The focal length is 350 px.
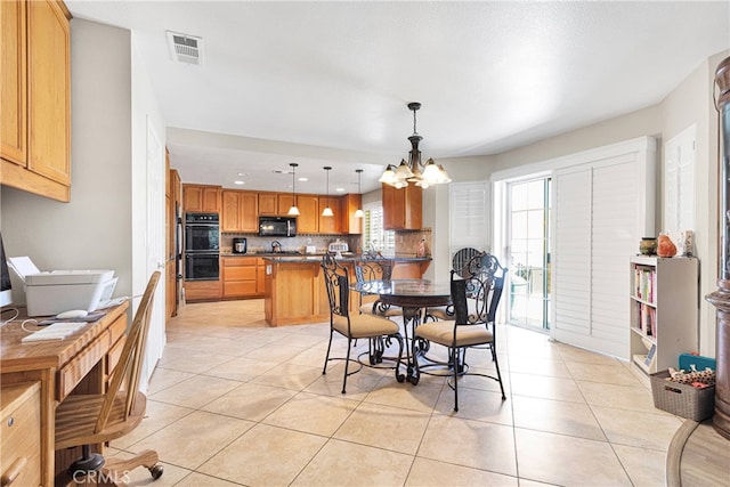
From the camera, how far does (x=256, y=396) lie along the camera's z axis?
2.55 m

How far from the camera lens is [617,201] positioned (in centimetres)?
348

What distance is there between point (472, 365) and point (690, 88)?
280 centimetres

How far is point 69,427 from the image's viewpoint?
1.28 metres

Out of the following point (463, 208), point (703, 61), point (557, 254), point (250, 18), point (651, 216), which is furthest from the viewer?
point (463, 208)

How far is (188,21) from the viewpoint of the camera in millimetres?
2053

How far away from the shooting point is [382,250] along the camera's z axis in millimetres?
7184

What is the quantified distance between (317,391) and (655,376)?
2.36 m

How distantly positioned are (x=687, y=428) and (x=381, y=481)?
6.10 feet

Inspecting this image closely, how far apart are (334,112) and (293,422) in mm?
2721

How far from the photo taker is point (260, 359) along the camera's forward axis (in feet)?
11.0

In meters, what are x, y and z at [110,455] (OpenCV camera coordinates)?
(-1.34, 1.12, 1.85)

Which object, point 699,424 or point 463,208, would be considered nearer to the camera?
point 699,424

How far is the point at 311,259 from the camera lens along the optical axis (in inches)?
186

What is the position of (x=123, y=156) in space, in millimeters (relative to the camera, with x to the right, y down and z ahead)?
(-1482, -532, 2158)

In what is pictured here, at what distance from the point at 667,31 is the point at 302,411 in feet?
10.7

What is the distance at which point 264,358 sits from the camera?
11.1ft

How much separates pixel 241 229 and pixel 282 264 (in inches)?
127

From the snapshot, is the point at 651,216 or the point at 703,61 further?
the point at 651,216

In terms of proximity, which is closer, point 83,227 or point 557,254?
point 83,227

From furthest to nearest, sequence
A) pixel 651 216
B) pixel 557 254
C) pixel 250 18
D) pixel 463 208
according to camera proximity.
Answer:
1. pixel 463 208
2. pixel 557 254
3. pixel 651 216
4. pixel 250 18

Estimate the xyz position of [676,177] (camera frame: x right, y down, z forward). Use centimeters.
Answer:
(261, -55, 294)

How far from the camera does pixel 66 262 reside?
2055 mm
